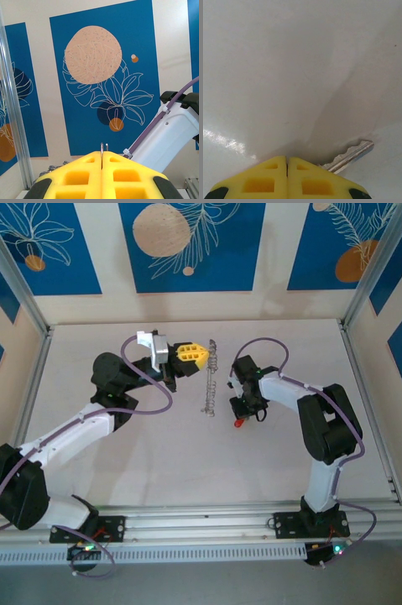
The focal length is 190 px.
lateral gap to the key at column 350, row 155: Right by 3.2 centimetres
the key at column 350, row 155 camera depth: 9.8 centimetres
